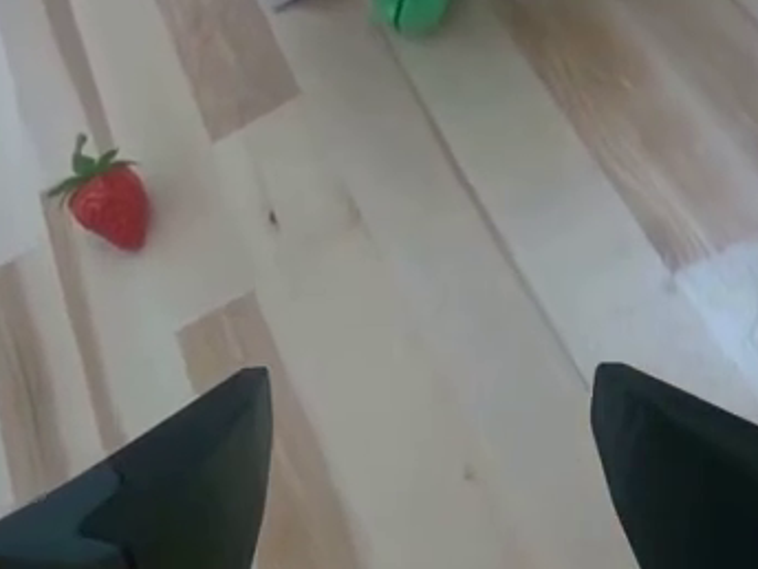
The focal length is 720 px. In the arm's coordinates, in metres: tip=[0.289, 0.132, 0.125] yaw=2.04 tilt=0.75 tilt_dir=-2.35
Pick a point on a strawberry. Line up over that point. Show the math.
Strawberry: at (106, 195)
Where the gripper would land: (519, 465)
Offset right in the image: about -0.158 m
Offset up in the image: about 0.109 m
Image right, in the arm's axes = (cos(yaw), sin(yaw)) = (cos(2.04), sin(2.04)) = (-0.452, 0.892)
Image up, in the arm's axes = (-sin(yaw), cos(yaw)) = (-0.892, -0.452)
Move = offset right * image right + offset up * image up = -0.158 * (-0.452, 0.892) + 0.109 * (-0.892, -0.452) = (-0.026, -0.190) m
Goal = tip + move = (0.289, 0.132) + (-0.026, -0.190) = (0.263, -0.058) m
Distance to move = sqrt((-0.026)^2 + (-0.190)^2) = 0.192 m
Lined up before the move (within 0.02 m)? 0.192 >= 0.02, so no
